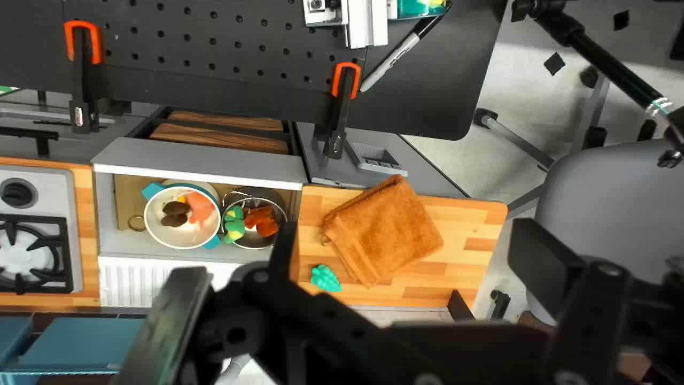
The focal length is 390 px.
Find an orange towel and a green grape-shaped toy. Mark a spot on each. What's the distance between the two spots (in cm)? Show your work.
Orange towel: at (385, 230), depth ≈ 69.1 cm
Green grape-shaped toy: at (325, 279), depth ≈ 70.1 cm
Difference in the image plane ≈ 13.9 cm
Depth difference = 70.1 - 69.1 = 1.0 cm
Distance = sqrt(difference in the image plane^2 + depth difference^2) = sqrt(13.9^2 + 1.0^2) = 13.9 cm
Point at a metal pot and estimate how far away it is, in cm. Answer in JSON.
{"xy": [254, 246], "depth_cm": 74.7}
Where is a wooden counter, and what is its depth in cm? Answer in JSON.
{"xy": [464, 224], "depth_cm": 73.6}
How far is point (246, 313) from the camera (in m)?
0.10
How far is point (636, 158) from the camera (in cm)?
78.4
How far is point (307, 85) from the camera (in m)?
0.44
